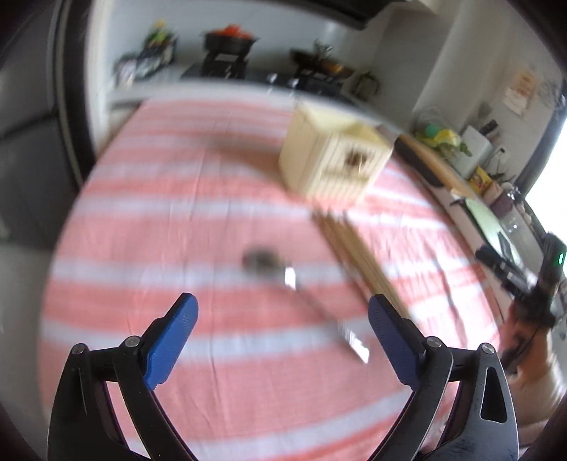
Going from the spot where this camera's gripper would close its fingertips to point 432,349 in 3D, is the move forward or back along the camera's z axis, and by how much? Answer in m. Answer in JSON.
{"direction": "back", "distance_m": 0.070}

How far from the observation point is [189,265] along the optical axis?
0.238 m

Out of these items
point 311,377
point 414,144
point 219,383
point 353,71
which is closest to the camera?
point 219,383

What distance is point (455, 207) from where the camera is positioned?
487mm

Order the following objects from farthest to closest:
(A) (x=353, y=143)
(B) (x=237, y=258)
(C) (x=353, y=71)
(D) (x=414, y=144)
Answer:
(C) (x=353, y=71) > (D) (x=414, y=144) > (A) (x=353, y=143) > (B) (x=237, y=258)

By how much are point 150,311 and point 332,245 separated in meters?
0.255

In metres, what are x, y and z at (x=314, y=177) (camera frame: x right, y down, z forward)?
(0.052, -0.090, 0.334)

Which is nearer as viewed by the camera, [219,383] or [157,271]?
[219,383]

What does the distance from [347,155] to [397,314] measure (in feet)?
0.910

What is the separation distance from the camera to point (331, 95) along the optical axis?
0.801m

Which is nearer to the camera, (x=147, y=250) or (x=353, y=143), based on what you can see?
(x=147, y=250)

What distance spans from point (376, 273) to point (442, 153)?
35.11 inches

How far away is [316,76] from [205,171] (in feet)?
2.560

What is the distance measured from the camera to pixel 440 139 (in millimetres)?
725

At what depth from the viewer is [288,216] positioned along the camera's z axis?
0.330 m

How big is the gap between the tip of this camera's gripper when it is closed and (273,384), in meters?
0.123

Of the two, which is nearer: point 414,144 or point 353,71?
point 414,144

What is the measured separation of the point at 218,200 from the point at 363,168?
23.7cm

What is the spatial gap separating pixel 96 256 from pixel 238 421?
0.806 feet

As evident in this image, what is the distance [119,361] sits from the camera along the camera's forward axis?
53mm

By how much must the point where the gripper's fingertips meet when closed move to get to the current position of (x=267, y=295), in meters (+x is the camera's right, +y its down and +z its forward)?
(-0.016, 0.034, 0.111)

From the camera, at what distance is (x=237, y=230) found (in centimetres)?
28.8

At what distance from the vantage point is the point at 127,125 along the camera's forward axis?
387 millimetres

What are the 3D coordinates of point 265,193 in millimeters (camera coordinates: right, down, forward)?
(-26, -67, 349)

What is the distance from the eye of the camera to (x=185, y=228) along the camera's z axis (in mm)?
266

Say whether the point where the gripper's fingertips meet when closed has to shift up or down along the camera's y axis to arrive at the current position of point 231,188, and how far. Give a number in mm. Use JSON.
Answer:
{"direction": "up", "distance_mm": 108}

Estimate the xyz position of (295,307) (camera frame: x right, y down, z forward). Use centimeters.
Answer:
(1.5, 8.3, 24.2)
